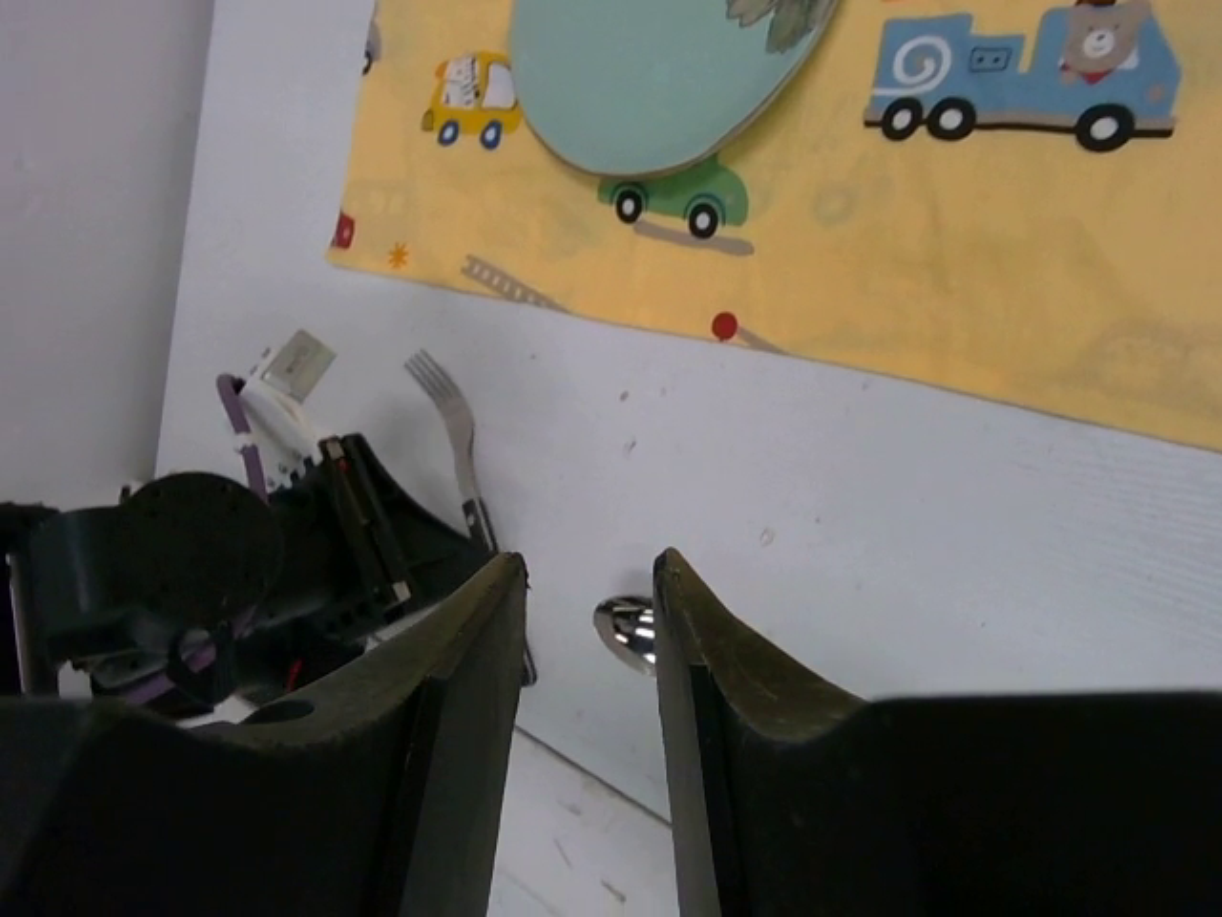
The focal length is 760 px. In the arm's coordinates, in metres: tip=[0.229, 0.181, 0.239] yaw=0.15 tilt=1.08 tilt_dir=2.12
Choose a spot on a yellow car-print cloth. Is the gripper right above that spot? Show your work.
Yellow car-print cloth: at (974, 209)
Spot straight below the gripper: (906, 536)
Gap right in the picture: about 0.036 m
Gap up in the picture: about 0.131 m
Picture right, in the arm's axes = (cos(yaw), sin(yaw)) = (cos(0.15), sin(0.15)) = (0.989, 0.149)
Picture up, in the arm's axes = (-sin(yaw), cos(yaw)) = (-0.149, 0.989)
Move = gap right * picture right + gap up * picture up = 0.036 * (0.989, 0.149) + 0.131 * (-0.149, 0.989) = (0.016, 0.135) m
Target = tip + move = (0.229, 0.181) + (0.016, 0.135) = (0.245, 0.316) m
Distance to move = sqrt(0.016^2 + 0.135^2) = 0.136 m
Lined up (within 0.02 m)? 0.136 >= 0.02, so no
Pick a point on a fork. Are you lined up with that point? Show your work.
Fork: at (426, 371)
Spot straight below the gripper: (906, 536)
Gap right in the picture: about -0.299 m
Gap up in the picture: about 0.108 m
Picture right, in the arm's axes = (cos(yaw), sin(yaw)) = (cos(0.15), sin(0.15)) = (0.989, 0.149)
Picture up, in the arm's axes = (-sin(yaw), cos(yaw)) = (-0.149, 0.989)
Move = gap right * picture right + gap up * picture up = -0.299 * (0.989, 0.149) + 0.108 * (-0.149, 0.989) = (-0.312, 0.062) m
Target = tip + move = (0.229, 0.181) + (-0.312, 0.062) = (-0.083, 0.243) m
Distance to move = sqrt((-0.312)^2 + 0.062^2) = 0.318 m
Lined up (within 0.02 m)? 0.318 >= 0.02, so no
